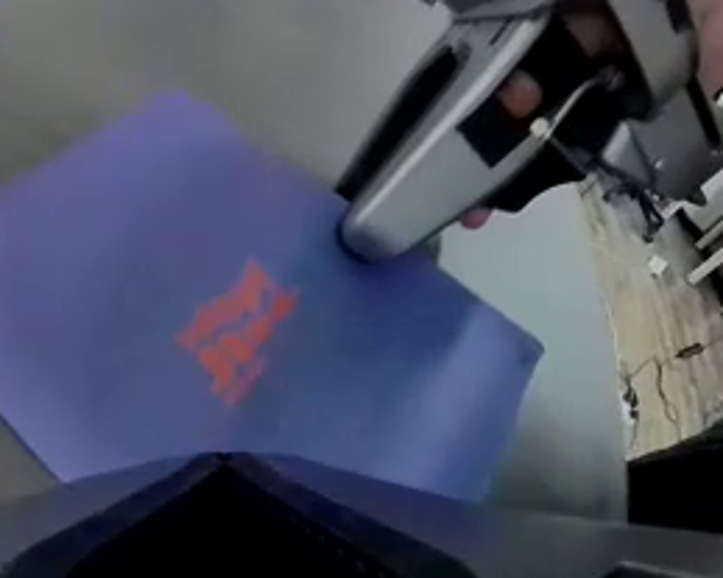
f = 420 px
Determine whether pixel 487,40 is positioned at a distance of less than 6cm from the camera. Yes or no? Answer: no
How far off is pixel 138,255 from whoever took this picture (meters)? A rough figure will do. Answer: 0.13m
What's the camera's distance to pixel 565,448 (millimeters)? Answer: 193mm
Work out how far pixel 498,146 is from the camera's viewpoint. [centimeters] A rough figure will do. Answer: 14cm
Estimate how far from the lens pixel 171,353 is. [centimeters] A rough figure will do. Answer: 12cm
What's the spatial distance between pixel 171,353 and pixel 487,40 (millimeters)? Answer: 149mm
